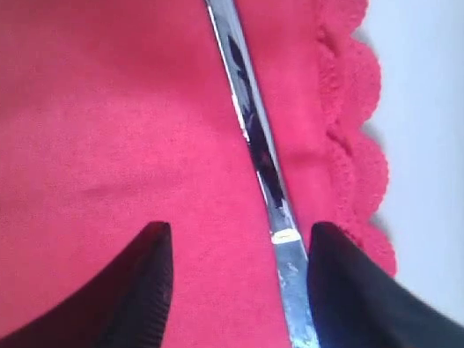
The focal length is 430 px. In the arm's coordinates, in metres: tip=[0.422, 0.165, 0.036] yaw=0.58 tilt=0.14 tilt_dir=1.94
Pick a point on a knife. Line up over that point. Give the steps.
Knife: at (253, 129)
Going straight down, the gripper lands at: (236, 191)
Gap right in the image ≈ 0.005 m
Gap up in the image ≈ 0.024 m
Image right, in the arm's axes = (cos(yaw), sin(yaw)) = (cos(0.58), sin(0.58)) = (0.836, 0.548)
Image up, in the arm's axes = (-sin(yaw), cos(yaw)) = (-0.548, 0.836)
Move = gap right · image right + gap up · image up = 0.005 · (0.836, 0.548) + 0.024 · (-0.548, 0.836) = (-0.009, 0.023) m
Goal = tip + move = (0.422, 0.165) + (-0.009, 0.023) = (0.413, 0.188) m
Distance to move = √((-0.009)² + 0.023²) = 0.025 m
Lined up before the move (within 0.02 m)? 0.025 ≥ 0.02, so no
